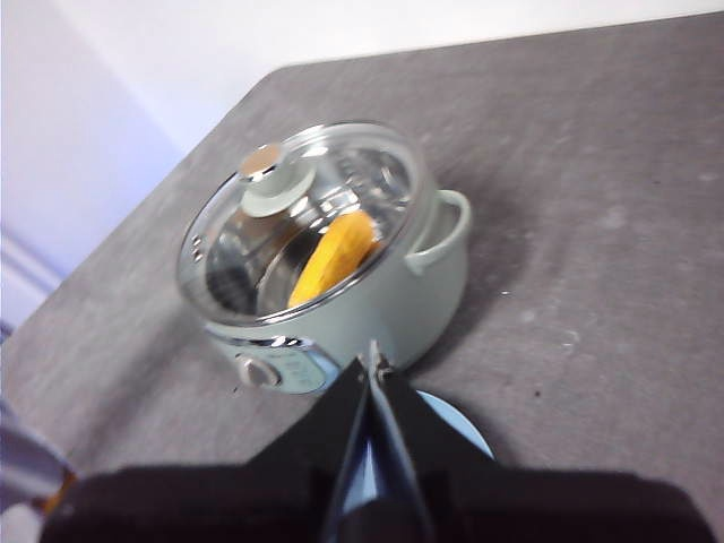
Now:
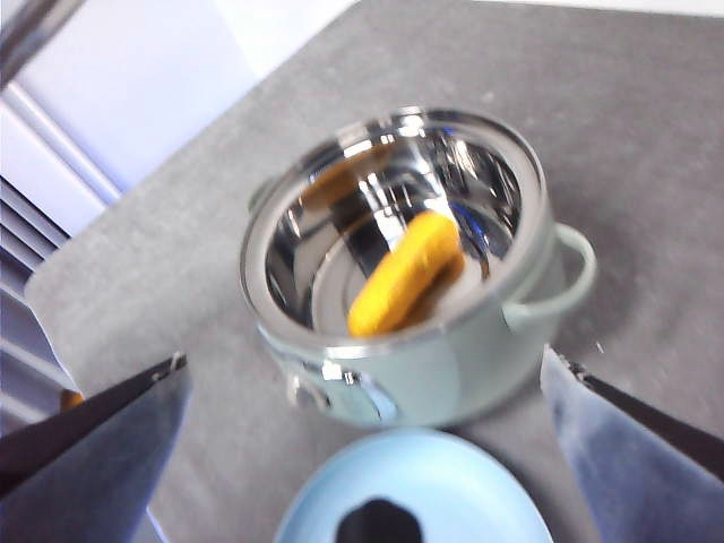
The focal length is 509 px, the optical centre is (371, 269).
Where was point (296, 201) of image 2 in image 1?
[234, 224]
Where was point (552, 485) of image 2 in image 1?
[482, 407]
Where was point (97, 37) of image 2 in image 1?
[31, 144]
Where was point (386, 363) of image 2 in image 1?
[317, 318]
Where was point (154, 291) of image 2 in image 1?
[112, 346]
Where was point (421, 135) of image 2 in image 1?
[326, 152]
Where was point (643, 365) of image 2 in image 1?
[539, 298]
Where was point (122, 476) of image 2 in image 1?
on the gripper
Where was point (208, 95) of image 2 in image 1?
[146, 183]
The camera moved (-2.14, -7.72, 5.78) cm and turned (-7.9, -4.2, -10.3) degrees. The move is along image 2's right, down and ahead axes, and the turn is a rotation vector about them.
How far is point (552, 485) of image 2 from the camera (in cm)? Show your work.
Match in image 1: (482, 407)
Lens distortion: small
Without the rotation = (482, 407) rotated by (7.9, 4.2, 10.3) degrees = (498, 356)
Parallax in y = 356 - 485 = -129 px
Pixels from centre = 356 - 269 = 87 px
Depth = (focal length · move down - pixels from centre · move ahead) / parallax = (509 · (-7.72) - 87 · 5.78) / (-129) = (-3929.48 - 502.86) / (-129) = -4432.34 / (-129) = 34.4 cm
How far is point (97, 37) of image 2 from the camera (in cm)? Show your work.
Match in image 1: (31, 144)
Lens distortion: small
Without the rotation = (31, 144) rotated by (7.9, 4.2, 10.3) degrees = (100, 17)
Parallax in y = 17 - 37 = -20 px
Pixels from centre = 17 - 269 = -252 px
Depth = (focal length · move down - pixels from centre · move ahead) / parallax = (509 · (-7.72) - (-252) · 5.78) / (-20) = (-3929.48 - (-1456.56)) / (-20) = -2472.92 / (-20) = 123.6 cm
